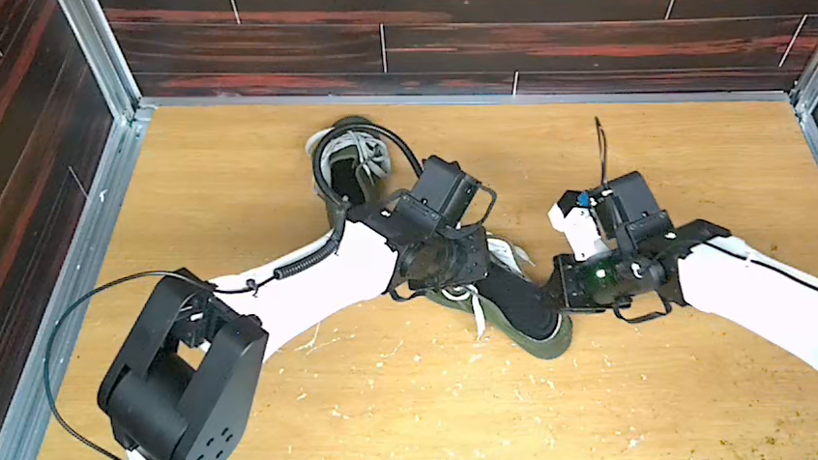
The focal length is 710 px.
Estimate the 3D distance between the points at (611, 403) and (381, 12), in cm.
65.7
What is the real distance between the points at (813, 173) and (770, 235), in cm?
15.9
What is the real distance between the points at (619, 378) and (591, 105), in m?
0.492
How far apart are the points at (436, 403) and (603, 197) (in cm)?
35.3
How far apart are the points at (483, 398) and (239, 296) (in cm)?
47.8
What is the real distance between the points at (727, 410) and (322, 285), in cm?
59.9
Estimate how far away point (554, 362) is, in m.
0.921
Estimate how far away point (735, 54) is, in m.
1.183
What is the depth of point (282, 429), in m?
0.880
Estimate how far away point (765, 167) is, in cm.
113.4
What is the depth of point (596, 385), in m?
0.910
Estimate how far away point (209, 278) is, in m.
0.526
